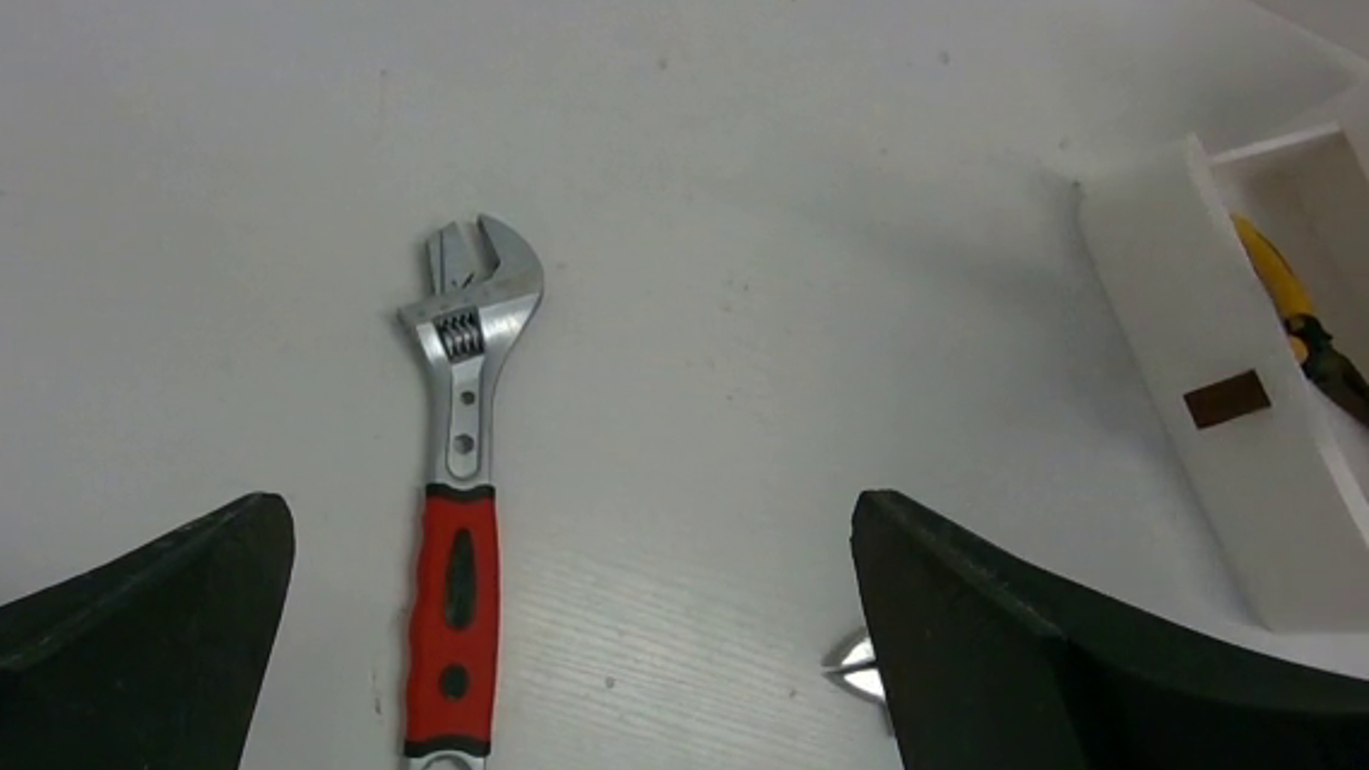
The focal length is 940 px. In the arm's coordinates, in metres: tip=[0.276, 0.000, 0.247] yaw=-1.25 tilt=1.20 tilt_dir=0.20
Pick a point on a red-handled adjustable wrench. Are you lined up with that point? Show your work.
Red-handled adjustable wrench: pixel (460, 566)
Spot straight below the gripper: (417, 620)
Gap right in the image ≈ 0.015 m
Gap up in the image ≈ 0.021 m
Image right, in the arm's axes = (cos(yaw), sin(yaw)) = (cos(-1.25), sin(-1.25)) = (0.315, -0.949)
Image up, in the arm's axes = (-sin(yaw), cos(yaw)) = (0.949, 0.315)
Move = gap right × image right + gap up × image up = 0.015 × (0.315, -0.949) + 0.021 × (0.949, 0.315) = (0.025, -0.008) m
Goal = tip + move = (0.276, 0.000) + (0.025, -0.008) = (0.301, -0.008) m
Distance to move = √(0.025² + (-0.008)²) = 0.026 m
Lined up (within 0.02 m)? 0.026 ≥ 0.02, so no
